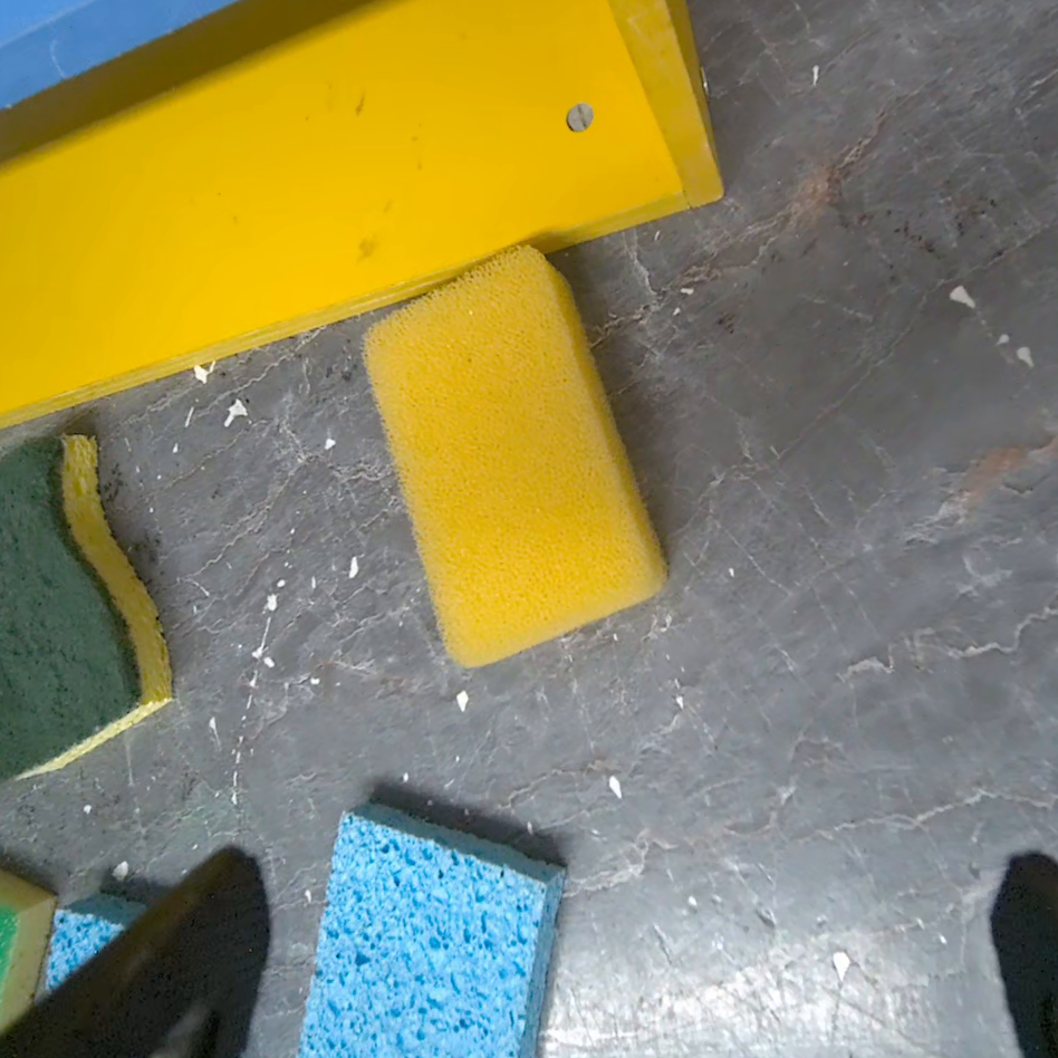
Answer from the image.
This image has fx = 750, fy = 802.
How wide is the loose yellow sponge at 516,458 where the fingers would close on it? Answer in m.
0.073 m
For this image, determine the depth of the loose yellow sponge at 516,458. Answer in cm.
23.5 cm
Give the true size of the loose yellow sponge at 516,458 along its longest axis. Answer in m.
0.112 m
